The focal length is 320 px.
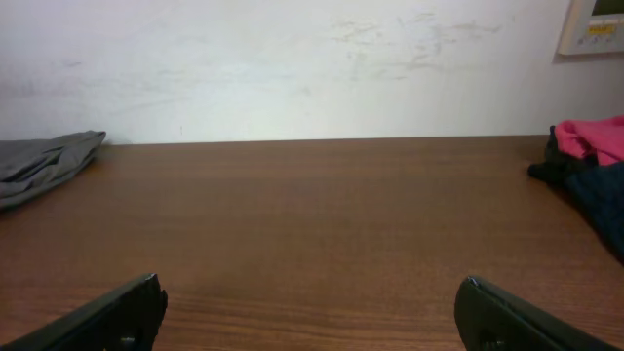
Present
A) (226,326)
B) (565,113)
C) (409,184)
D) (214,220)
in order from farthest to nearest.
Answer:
(565,113) > (409,184) > (214,220) > (226,326)

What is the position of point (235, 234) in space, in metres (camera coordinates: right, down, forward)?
(-0.092, 0.075, 0.395)

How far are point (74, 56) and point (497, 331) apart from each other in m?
0.770

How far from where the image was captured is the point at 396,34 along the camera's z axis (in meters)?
0.525

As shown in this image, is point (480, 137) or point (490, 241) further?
point (480, 137)

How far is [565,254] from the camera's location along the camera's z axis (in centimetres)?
32.8

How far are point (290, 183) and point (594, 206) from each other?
0.384 meters

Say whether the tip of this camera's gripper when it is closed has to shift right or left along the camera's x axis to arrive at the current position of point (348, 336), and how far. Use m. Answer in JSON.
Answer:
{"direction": "right", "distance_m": 0.034}

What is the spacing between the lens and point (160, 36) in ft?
1.862

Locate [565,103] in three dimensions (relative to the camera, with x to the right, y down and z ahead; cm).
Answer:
(44.6, -12.3, 54.4)

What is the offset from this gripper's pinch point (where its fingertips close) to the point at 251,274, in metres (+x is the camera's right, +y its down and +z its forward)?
(-0.062, 0.072, 0.241)

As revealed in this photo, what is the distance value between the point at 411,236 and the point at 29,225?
524 millimetres

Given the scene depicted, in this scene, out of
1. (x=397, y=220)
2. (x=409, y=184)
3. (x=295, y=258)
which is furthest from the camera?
(x=409, y=184)

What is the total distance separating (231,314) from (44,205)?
0.405m

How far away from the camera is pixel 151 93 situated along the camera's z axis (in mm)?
620

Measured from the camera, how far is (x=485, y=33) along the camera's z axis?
509 millimetres

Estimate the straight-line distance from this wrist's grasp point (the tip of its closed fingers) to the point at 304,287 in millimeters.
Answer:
235

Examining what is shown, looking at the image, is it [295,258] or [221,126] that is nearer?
[295,258]

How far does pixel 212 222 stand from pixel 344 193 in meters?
0.188

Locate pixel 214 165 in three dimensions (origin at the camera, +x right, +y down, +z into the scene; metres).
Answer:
(-0.171, -0.016, 0.569)

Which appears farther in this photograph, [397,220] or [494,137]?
[494,137]

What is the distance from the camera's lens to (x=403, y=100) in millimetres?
575

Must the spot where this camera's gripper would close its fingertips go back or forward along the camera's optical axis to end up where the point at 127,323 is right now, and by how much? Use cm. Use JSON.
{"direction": "back", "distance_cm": 1.8}

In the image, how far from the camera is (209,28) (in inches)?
21.76

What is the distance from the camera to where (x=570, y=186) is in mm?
400

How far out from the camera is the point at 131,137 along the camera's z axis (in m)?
0.674

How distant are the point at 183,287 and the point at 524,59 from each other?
1.993 ft
